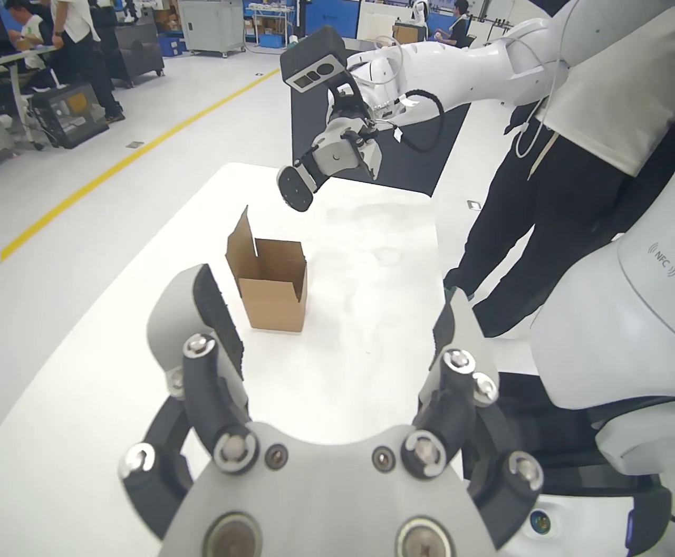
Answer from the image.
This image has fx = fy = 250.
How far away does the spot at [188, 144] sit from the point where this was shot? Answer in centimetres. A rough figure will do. 217 cm.
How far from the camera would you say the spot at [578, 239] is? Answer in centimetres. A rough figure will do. 63 cm.
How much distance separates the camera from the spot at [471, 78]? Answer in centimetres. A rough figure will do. 39 cm.
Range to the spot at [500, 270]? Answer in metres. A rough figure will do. 1.51 m.
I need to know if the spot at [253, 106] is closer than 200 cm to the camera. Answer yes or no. No.
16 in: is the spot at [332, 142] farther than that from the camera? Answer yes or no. No.
